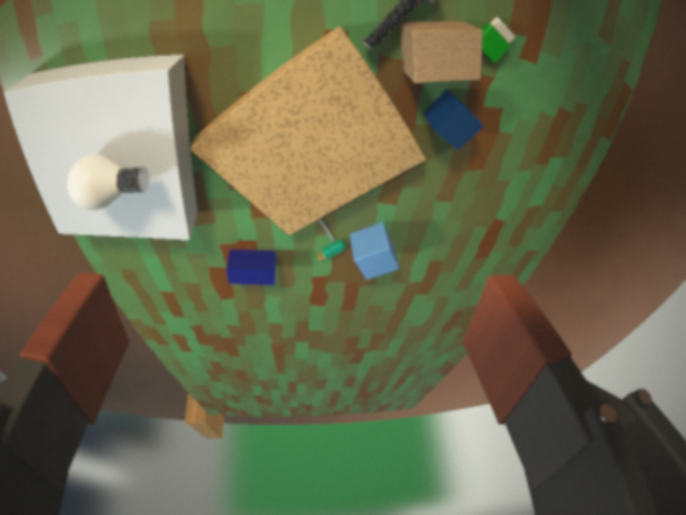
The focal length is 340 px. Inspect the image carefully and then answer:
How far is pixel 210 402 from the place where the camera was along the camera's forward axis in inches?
40.31

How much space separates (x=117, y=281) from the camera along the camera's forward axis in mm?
498

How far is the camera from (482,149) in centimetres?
38.5

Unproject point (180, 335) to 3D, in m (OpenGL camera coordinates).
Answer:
(-0.346, -0.169, -0.653)

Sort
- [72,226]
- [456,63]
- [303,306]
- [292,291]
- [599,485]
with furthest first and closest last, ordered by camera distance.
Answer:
[303,306]
[292,291]
[72,226]
[456,63]
[599,485]

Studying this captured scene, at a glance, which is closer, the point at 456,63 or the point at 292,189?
the point at 456,63

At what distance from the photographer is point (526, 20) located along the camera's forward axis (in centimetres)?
25.9

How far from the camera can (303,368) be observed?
82.1 centimetres

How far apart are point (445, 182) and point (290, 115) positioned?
0.221m

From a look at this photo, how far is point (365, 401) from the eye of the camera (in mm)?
1097

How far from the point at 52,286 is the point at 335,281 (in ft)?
6.858

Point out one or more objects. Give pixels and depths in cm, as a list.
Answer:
- block (373, 251): 43.7 cm
- box (310, 136): 32.3 cm
- bulb (103, 182): 24.8 cm
- plug (496, 39): 26.8 cm
- cube (452, 119): 30.9 cm
- bolt (390, 22): 24.8 cm

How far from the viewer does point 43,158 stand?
25.2 centimetres

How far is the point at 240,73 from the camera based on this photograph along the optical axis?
0.939 feet

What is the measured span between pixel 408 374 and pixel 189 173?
0.810 m

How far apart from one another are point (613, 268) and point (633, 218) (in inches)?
22.48

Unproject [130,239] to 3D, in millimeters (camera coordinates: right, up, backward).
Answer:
(-313, 27, -430)

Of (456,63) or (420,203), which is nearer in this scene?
(456,63)
